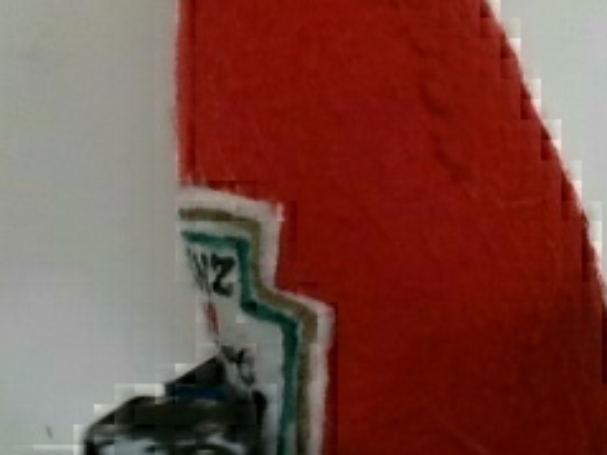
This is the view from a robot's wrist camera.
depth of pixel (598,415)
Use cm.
14 cm.

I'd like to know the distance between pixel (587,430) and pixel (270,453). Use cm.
5 cm.

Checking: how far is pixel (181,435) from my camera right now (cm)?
12 cm.

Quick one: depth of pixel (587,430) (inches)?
5 in.

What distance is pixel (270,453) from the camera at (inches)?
5 in.

